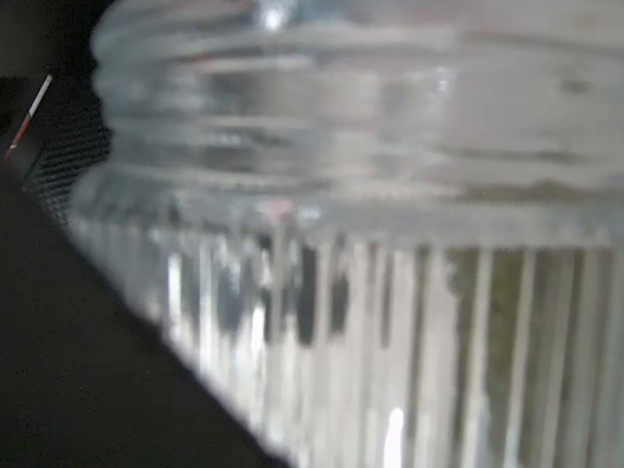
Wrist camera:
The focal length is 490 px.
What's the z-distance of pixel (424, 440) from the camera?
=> approx. 0.049 m
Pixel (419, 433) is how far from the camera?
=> approx. 0.049 m
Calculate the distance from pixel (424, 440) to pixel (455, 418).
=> approx. 0.004 m
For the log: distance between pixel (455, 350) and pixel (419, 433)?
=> approx. 0.009 m
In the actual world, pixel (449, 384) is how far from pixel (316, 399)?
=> approx. 0.014 m
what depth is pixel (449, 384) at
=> approx. 0.050 m
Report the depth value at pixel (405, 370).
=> approx. 0.050 m
